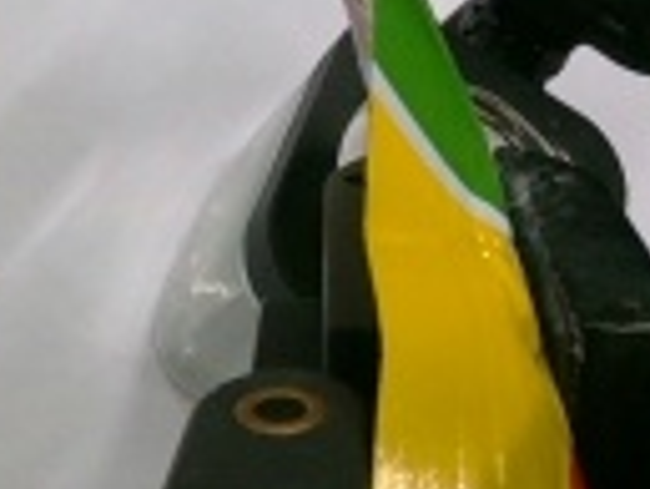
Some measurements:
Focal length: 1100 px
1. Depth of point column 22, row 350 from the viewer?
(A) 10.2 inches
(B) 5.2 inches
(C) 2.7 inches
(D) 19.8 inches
(A) 10.2 inches
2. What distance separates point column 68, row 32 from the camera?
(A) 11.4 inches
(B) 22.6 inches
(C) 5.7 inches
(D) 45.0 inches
(A) 11.4 inches
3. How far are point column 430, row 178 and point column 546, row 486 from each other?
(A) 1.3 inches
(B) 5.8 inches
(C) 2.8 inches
(A) 1.3 inches
